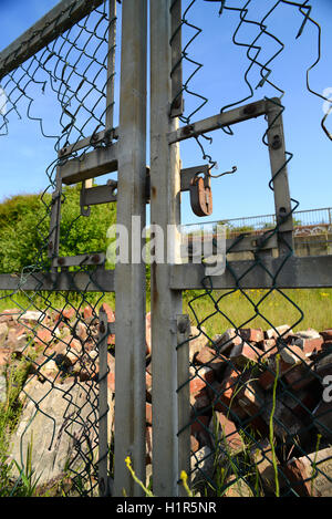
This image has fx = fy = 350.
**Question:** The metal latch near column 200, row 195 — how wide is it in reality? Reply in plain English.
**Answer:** Best guess: 0.043 m.

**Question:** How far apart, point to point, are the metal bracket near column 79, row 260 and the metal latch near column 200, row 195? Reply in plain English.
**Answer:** Best guess: 0.348 m.

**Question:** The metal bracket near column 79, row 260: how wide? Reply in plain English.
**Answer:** I'd say 0.027 m.

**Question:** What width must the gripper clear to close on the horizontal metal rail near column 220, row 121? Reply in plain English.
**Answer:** Somewhere near 0.028 m.

